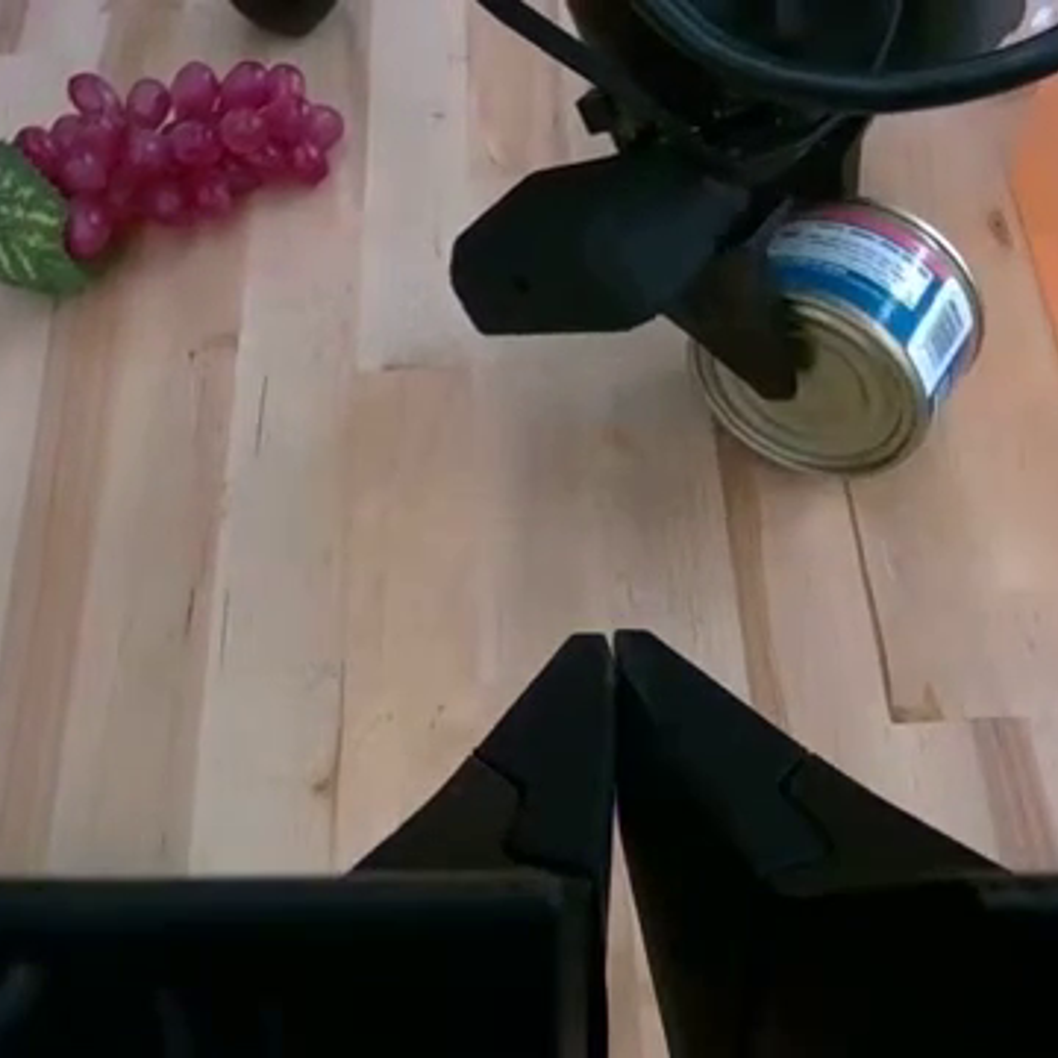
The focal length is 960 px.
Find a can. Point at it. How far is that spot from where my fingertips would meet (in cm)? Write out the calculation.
Where the fingertips would meet: at (628, 689), depth ≈ 10.9 cm
Can: at (856, 295), depth ≈ 27.0 cm
Ahead = object depth − fingertip depth = 27.0 − 10.9 = 16.1 cm
Right of the fingertips ≈ 8.0 cm
Down from the fingertips ≈ -8.3 cm
Total distance = √(ahead² + right² + down²) = √(16.1² + 8.0² + (-8.3)²) = 19.8 cm
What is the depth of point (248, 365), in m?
0.365
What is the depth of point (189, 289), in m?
0.381
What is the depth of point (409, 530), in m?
0.336
